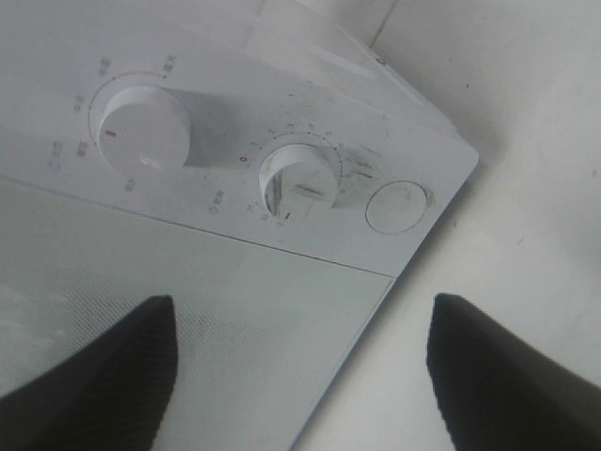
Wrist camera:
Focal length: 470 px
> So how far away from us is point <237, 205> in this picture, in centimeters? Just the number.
24.0
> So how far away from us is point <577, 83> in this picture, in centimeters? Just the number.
23.4
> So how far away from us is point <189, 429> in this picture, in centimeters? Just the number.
33.1
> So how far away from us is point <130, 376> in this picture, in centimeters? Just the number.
9.1
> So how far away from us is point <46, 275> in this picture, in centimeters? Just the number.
24.2
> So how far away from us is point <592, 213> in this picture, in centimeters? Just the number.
20.6
